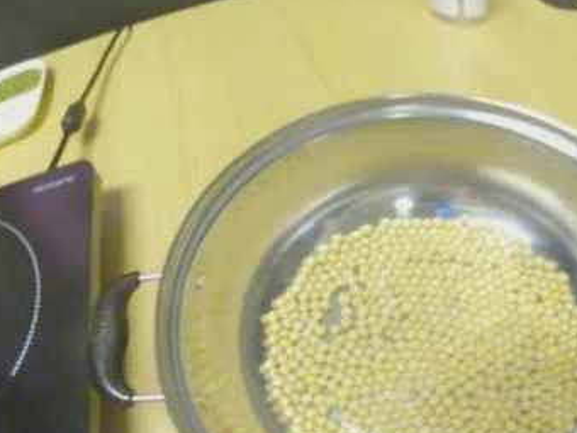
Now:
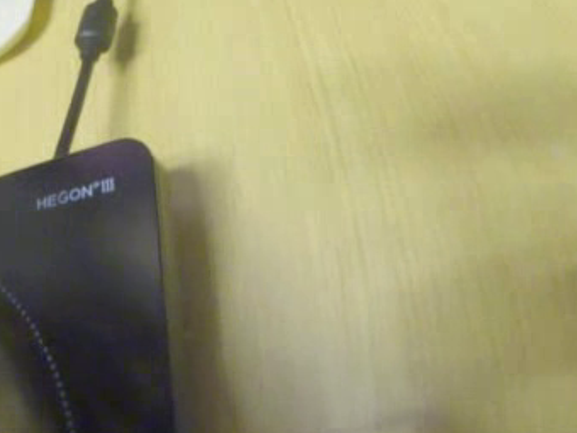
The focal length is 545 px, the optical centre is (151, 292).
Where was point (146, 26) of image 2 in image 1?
[103, 121]
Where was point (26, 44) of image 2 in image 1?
[30, 132]
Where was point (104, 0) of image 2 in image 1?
[80, 103]
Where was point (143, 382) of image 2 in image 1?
[81, 251]
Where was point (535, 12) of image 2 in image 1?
[329, 89]
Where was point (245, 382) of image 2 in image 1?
[141, 282]
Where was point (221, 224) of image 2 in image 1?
[134, 211]
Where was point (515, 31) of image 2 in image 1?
[312, 101]
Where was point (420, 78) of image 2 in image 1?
[249, 132]
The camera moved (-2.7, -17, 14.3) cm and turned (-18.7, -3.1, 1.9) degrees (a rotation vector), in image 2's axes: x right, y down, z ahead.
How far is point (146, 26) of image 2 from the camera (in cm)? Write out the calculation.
Same point in image 1: (103, 121)
Lens distortion: too large to triangulate
Depth by eye ≈ 27.9 cm
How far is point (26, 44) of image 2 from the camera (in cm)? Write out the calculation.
Same point in image 1: (30, 132)
Lens distortion: too large to triangulate
Depth by eye ≈ 31.1 cm
